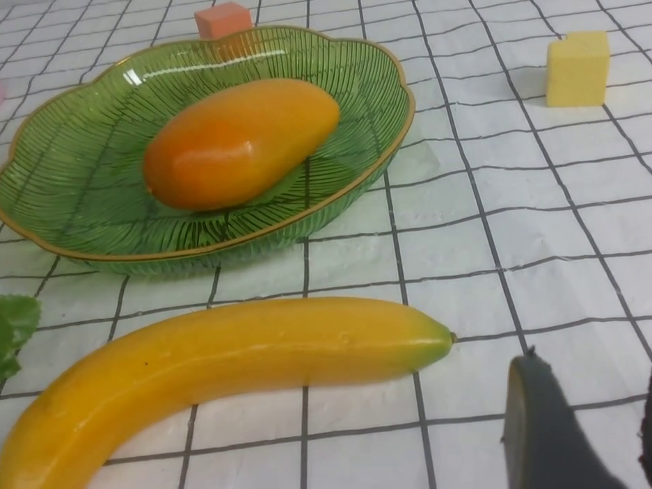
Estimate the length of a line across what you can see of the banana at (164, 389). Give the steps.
Actual span ≈ 16.1 cm
Edge pixels: (3, 446), (404, 305)
Apparent span = sqrt((404 - 3)^2 + (446 - 305)^2) = 425 px
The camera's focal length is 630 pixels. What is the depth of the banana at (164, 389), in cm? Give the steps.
Distance = focal length * actual span / apparent span = 630 * 16.1 / 425 = 23.9 cm
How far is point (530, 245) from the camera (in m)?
0.320
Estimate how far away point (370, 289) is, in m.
0.313
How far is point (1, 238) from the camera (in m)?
0.383
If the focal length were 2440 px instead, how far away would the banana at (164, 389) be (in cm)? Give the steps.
Distance = focal length * actual span / apparent span = 2440 * 16.1 / 425 = 92.4 cm
